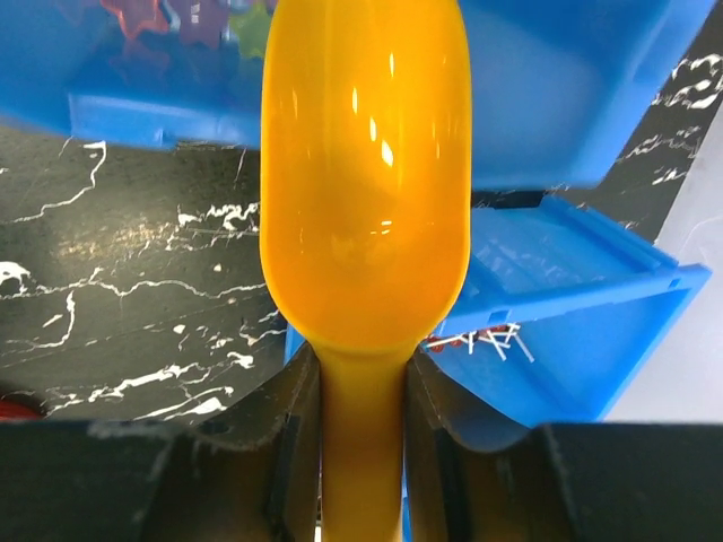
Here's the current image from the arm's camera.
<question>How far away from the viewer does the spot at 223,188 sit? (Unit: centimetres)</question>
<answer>22.9 cm</answer>
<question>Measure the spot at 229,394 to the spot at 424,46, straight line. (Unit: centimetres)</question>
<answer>9.3 cm</answer>
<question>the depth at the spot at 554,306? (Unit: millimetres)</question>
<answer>215 mm</answer>
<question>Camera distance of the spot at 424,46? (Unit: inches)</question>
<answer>4.3 in</answer>
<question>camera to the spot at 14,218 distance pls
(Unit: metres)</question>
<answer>0.197 m</answer>
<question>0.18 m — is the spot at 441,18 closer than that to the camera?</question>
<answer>yes</answer>
